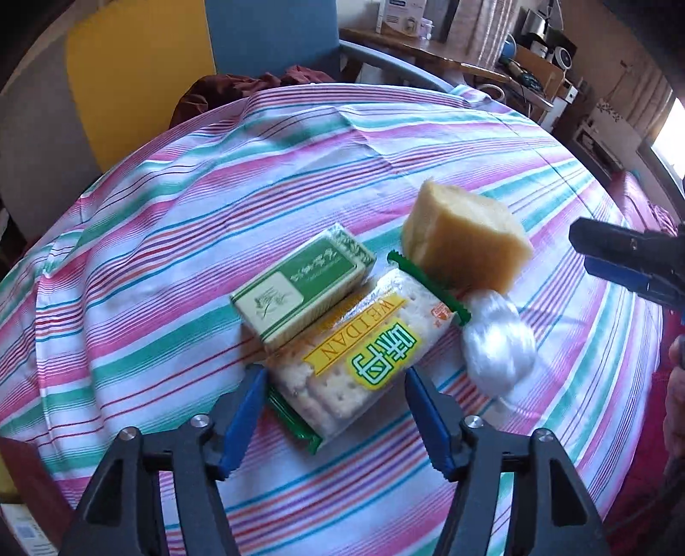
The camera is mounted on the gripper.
How far is the spot at pixel (533, 269) from where the picture was taken?
A: 0.18 m
B: 0.27 m
Answer: A
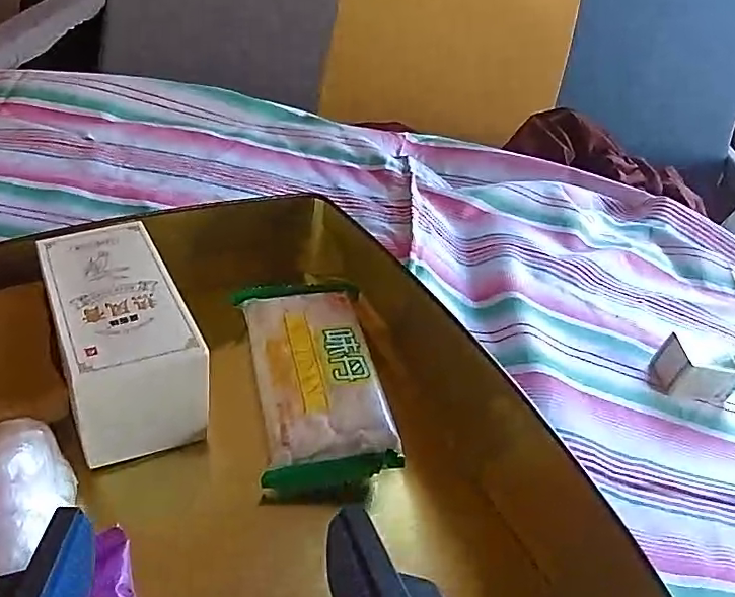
How far is the spot at pixel (490, 467) from where the picture was taken?
A: 0.07 m
B: 0.51 m
C: 0.26 m
D: 0.14 m
Answer: C
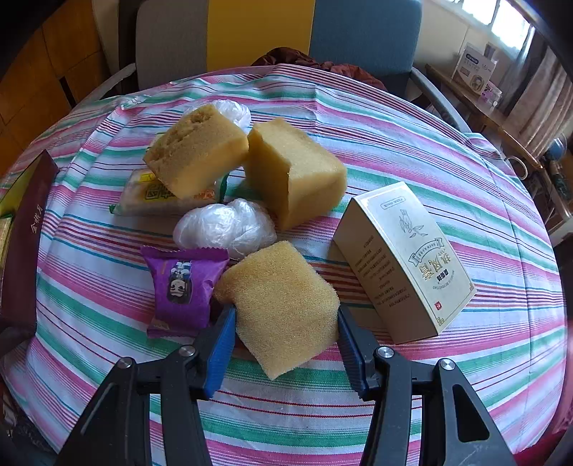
How far is the spot at pixel (347, 219) from where the picture was taken?
A: 0.09 m
B: 0.14 m
Answer: B
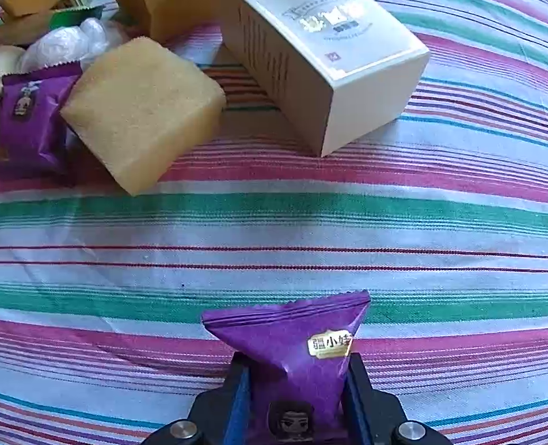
How far is the spot at pixel (4, 303) from where the picture was taken?
A: 0.14 m
B: 0.04 m
C: 0.09 m
D: 0.06 m
Answer: A
